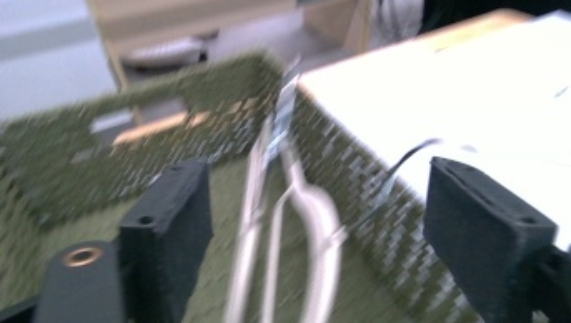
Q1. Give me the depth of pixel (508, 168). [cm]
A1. 38.1

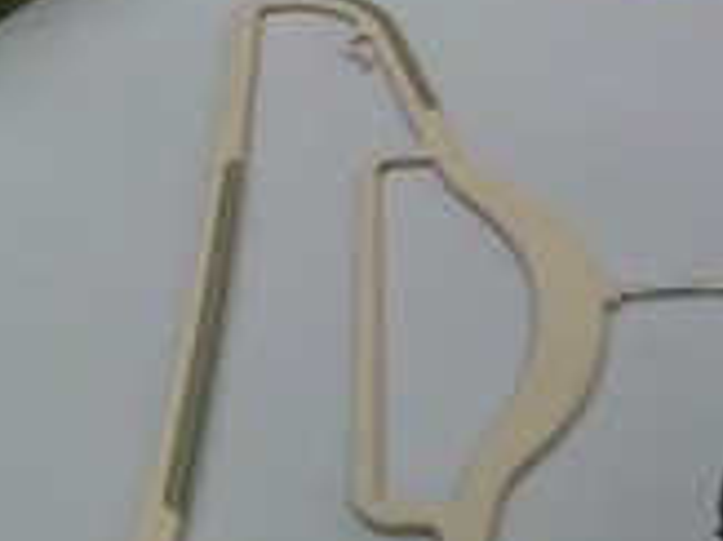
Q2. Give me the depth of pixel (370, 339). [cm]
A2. 28.8

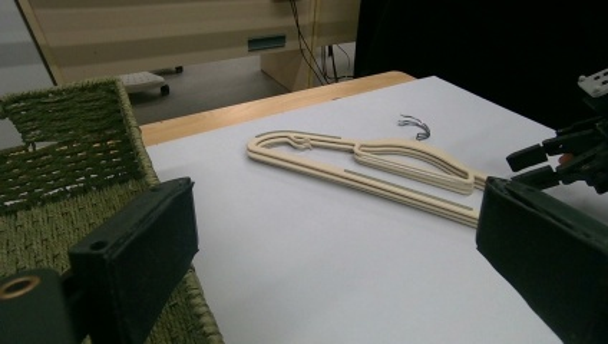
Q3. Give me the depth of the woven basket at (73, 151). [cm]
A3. 31.2

